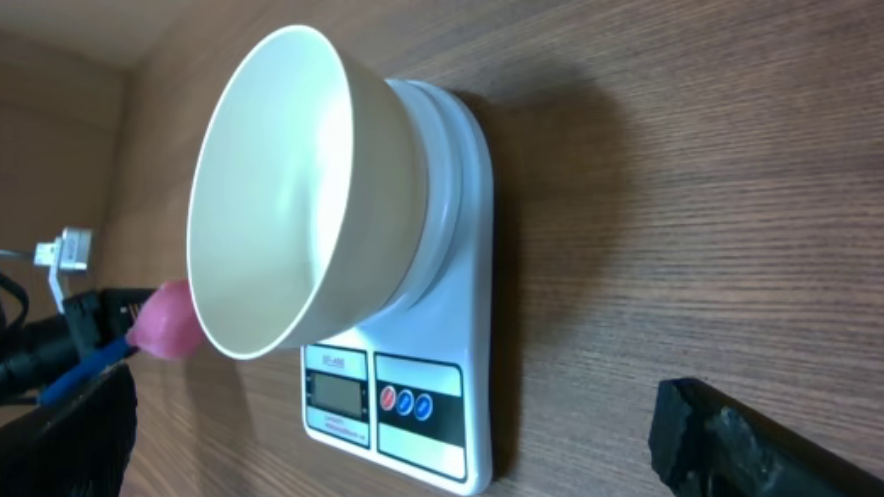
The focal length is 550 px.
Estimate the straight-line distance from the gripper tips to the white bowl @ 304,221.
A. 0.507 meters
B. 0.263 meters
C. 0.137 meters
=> B
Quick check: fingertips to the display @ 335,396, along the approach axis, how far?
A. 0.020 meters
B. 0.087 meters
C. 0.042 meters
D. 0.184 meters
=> D
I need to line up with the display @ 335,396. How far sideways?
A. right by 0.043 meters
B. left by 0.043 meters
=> B
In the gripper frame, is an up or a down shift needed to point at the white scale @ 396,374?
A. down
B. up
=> A
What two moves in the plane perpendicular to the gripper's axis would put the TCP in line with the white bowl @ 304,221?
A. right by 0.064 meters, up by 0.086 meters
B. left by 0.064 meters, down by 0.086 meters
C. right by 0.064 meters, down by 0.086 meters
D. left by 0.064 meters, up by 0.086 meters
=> B
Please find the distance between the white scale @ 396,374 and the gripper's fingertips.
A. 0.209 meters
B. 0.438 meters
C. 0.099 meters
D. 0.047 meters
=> A
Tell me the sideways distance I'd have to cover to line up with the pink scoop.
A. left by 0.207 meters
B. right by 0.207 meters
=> A
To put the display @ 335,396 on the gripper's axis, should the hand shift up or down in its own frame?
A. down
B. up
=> A
